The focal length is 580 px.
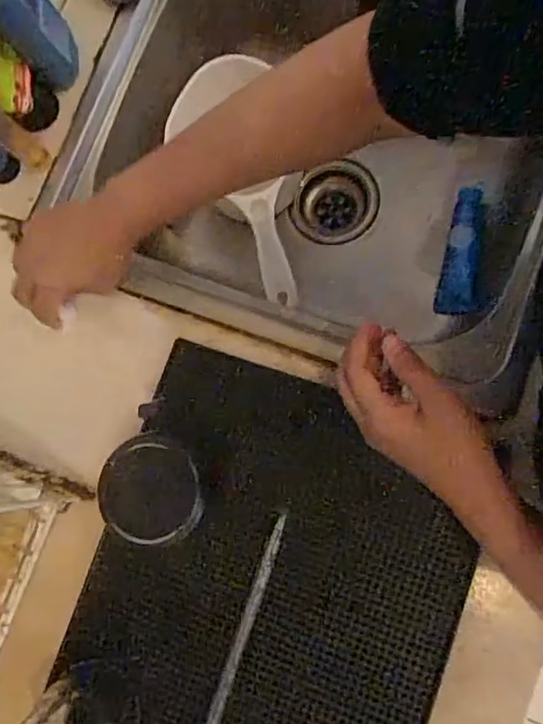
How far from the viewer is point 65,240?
19.16 inches

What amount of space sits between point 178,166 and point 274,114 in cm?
7.8

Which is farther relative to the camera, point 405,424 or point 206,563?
point 206,563

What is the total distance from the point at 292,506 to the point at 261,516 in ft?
0.089

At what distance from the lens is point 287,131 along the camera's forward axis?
395mm

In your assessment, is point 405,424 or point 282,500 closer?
point 405,424

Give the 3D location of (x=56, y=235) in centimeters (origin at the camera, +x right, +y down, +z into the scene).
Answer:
(-17.8, -10.5, 48.3)

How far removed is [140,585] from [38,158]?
402 millimetres

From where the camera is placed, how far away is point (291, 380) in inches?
19.43

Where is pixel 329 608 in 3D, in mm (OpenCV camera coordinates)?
(46, 198, 466)

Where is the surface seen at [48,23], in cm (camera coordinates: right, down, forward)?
(-20.0, -30.3, 52.0)

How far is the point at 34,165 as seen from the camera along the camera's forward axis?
55.4cm

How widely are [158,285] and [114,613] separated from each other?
0.280 metres

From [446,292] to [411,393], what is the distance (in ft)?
1.027

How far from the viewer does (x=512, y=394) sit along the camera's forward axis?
453 millimetres

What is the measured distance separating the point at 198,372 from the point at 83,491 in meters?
0.147

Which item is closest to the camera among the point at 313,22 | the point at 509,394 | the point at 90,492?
the point at 509,394

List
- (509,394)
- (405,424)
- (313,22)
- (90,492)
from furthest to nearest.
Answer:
(313,22) > (90,492) > (509,394) > (405,424)

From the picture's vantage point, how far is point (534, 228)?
1.588 ft

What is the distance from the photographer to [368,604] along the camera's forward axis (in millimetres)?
462

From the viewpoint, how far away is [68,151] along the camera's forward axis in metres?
0.565

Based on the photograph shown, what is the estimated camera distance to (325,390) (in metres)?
0.485

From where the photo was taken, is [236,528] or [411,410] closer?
[411,410]
